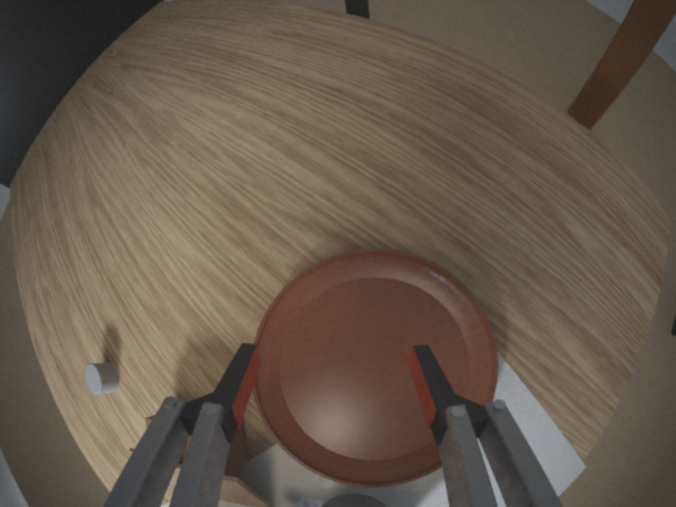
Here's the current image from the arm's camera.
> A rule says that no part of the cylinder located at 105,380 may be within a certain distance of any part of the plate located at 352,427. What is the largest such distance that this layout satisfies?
19.8 cm.
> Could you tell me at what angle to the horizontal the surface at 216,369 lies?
0 deg.
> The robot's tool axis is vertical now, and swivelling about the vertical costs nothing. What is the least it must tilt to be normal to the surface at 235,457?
90 deg.
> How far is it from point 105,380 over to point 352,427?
28.0 cm.
